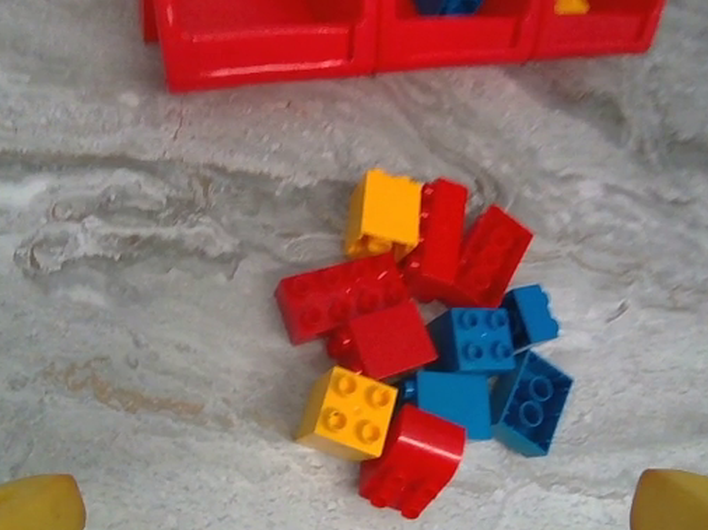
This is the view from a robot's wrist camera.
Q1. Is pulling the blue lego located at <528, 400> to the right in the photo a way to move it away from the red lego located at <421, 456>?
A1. yes

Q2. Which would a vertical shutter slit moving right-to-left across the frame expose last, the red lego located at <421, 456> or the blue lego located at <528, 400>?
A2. the red lego

